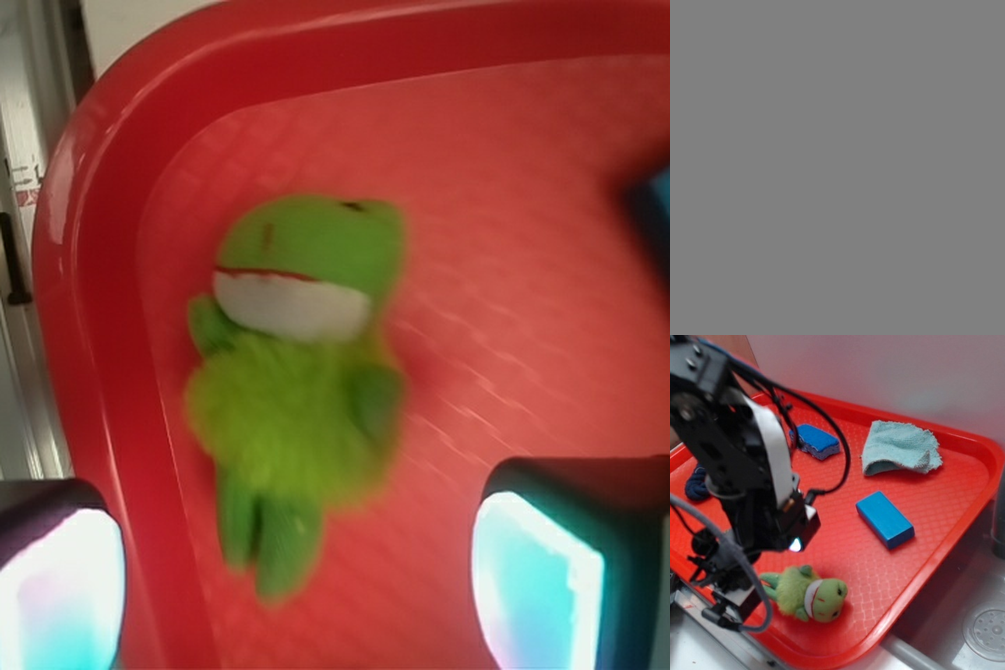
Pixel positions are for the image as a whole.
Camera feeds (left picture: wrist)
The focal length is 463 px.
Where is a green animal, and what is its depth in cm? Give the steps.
Position in the image: (300, 391)
Opposite edges: (292, 590), (296, 196)
Size in the image = √((296 - 292)² + (590 - 196)²) = 394 px
Actual size ≈ 7.6 cm
Depth = focal length · actual size / size in the image = 463 · 7.6 / 394 = 8.9 cm
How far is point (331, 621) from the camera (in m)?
0.123
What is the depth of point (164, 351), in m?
0.115
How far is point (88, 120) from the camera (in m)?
0.092
